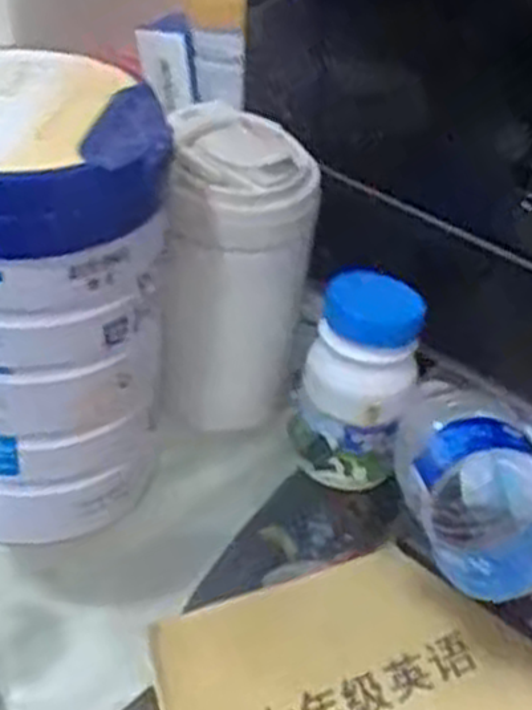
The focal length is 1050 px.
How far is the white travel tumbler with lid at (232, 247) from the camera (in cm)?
52.9
